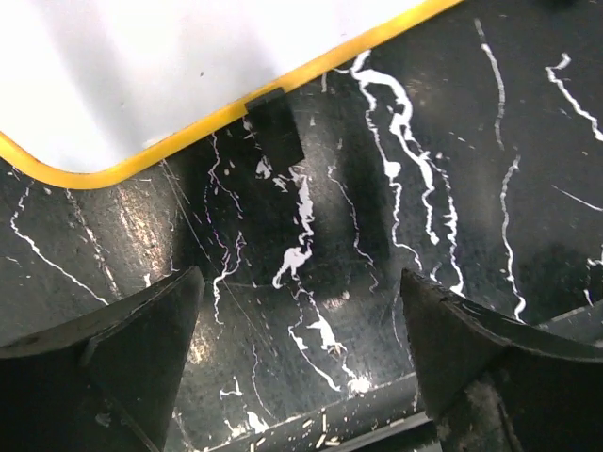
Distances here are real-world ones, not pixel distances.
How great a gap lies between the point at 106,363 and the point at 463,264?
0.491 ft

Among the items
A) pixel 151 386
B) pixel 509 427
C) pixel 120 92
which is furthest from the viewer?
pixel 120 92

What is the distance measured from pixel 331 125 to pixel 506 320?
95mm

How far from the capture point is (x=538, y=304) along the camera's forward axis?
18.2cm

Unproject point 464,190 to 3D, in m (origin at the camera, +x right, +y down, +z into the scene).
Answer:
(0.072, -0.017, 0.163)

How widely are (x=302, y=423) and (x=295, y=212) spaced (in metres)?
0.11

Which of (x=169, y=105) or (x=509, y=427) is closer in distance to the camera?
(x=509, y=427)

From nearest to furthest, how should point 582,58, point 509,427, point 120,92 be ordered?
point 509,427 < point 120,92 < point 582,58

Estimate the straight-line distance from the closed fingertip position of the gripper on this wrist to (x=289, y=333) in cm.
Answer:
3.4

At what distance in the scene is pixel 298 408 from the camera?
6.97 inches

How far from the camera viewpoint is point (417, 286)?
133 millimetres

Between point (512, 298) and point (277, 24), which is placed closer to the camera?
point (277, 24)

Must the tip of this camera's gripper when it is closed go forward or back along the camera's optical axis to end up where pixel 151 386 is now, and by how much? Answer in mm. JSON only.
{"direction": "back", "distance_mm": 45}

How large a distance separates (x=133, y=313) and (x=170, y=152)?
0.229 ft

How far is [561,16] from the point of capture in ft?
0.50

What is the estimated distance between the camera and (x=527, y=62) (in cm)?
15.4

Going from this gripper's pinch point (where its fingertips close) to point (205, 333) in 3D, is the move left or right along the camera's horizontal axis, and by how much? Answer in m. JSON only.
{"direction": "left", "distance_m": 0.041}

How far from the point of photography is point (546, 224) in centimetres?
17.2

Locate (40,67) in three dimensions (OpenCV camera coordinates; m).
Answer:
(-0.094, -0.058, 0.130)

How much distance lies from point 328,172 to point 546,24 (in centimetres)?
11.0

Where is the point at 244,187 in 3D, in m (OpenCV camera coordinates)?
(-0.024, -0.017, 0.150)

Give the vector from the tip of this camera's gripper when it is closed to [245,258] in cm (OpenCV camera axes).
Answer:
(-2.3, -0.7, 0.8)

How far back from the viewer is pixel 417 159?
15.7 cm

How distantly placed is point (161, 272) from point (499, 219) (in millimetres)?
153

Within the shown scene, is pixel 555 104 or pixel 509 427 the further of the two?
pixel 555 104

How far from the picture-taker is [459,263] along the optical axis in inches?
6.73

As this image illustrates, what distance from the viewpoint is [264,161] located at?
14.9 centimetres
